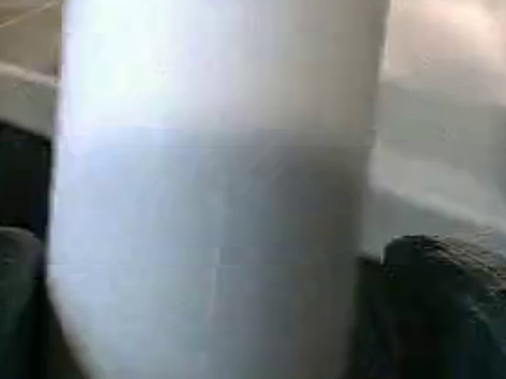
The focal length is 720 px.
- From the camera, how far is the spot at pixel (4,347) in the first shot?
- Roughly 7.3 centimeters from the viewpoint.
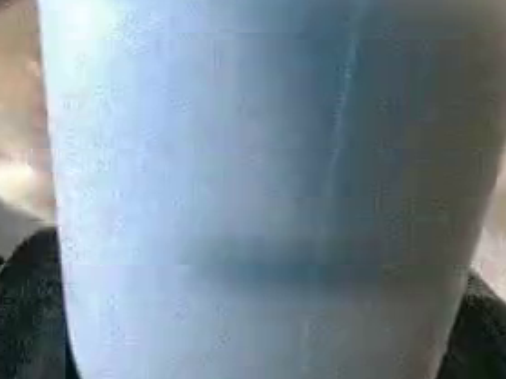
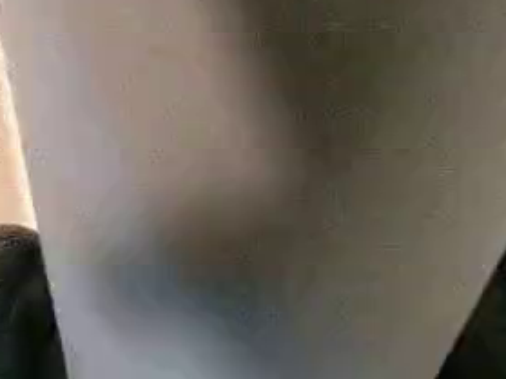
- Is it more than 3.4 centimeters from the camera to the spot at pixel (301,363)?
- yes
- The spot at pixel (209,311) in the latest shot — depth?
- The spot at pixel (209,311) in the latest shot sits about 5.6 centimeters away.
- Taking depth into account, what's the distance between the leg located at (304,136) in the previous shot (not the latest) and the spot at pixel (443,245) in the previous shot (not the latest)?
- It's about 1.6 centimeters.
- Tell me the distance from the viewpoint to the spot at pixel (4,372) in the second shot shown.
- It's 6.1 centimeters away.
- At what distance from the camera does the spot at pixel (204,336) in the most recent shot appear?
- That's 5.8 centimeters.
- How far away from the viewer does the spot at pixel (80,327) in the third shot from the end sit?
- That's 8.2 centimeters.
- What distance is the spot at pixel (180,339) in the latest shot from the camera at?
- The camera is 5.9 centimeters from the spot at pixel (180,339) in the latest shot.
